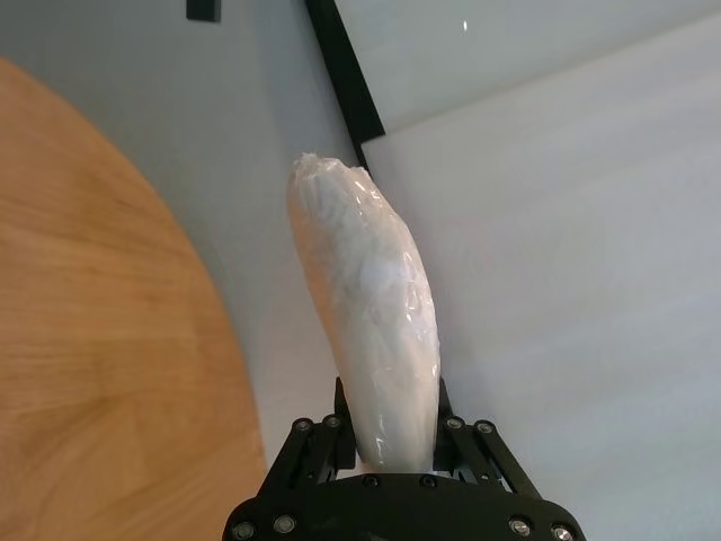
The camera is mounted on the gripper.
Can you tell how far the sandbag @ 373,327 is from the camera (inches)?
5.6 in
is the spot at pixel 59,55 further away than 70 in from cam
no
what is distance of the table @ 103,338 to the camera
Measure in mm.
364 mm
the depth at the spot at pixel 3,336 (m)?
0.278 m
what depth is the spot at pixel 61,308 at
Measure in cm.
33.1 cm
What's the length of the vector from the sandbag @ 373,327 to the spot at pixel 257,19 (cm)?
93.0 cm
